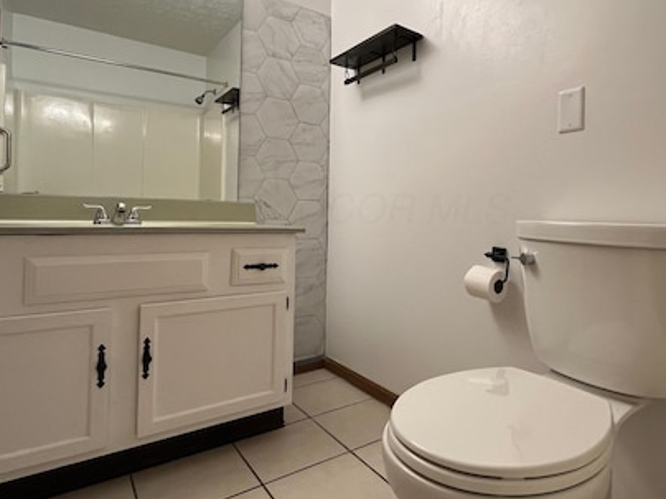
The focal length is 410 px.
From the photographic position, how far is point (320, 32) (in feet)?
6.85

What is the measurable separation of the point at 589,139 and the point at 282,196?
1.43 meters

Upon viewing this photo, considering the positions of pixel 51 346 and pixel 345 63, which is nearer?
pixel 51 346

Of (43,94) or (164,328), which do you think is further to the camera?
(43,94)

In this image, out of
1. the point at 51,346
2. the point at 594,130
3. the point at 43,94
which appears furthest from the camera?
the point at 43,94

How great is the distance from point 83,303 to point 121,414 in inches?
13.3

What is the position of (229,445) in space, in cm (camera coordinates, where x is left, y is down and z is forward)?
(33, 66, 160)

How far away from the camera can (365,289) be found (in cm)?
193

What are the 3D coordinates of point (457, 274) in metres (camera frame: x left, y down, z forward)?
(-0.45, 0.08, 1.43)

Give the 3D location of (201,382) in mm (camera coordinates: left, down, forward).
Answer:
(390, 409, 1456)

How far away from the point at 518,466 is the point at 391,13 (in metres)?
1.72

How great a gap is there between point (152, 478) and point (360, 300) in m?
0.96

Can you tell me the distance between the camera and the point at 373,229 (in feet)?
6.12

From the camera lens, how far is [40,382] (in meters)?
1.27

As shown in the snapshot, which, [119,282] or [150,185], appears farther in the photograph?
[150,185]

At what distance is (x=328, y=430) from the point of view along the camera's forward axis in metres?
1.65

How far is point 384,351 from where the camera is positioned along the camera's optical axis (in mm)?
1817

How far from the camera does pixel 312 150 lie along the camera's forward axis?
6.99 feet

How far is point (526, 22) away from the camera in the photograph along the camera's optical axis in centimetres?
111

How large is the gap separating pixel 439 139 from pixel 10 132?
151 cm

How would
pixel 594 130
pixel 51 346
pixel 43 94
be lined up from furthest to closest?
1. pixel 43 94
2. pixel 51 346
3. pixel 594 130

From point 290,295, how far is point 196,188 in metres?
0.69

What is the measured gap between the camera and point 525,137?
3.76ft
